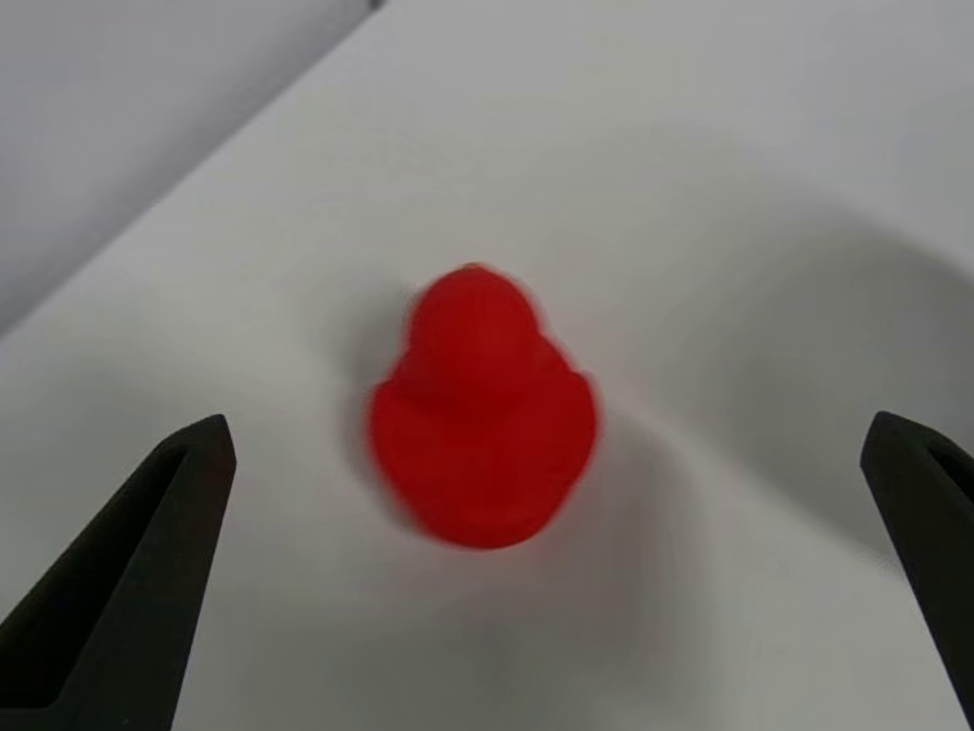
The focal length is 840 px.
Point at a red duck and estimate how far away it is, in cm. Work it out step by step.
Position in the image: (484, 422)
Edge pixels: (406, 326), (551, 519)
Apparent size = sqrt((551 - 406)^2 + (519 - 326)^2) = 241 px
Real size: about 4.7 cm
Depth = focal length * real size / apparent size = 840 * 4.7 / 241 = 16.4 cm
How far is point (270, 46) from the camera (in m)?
0.220
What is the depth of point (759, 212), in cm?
20.6
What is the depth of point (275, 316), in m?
0.205
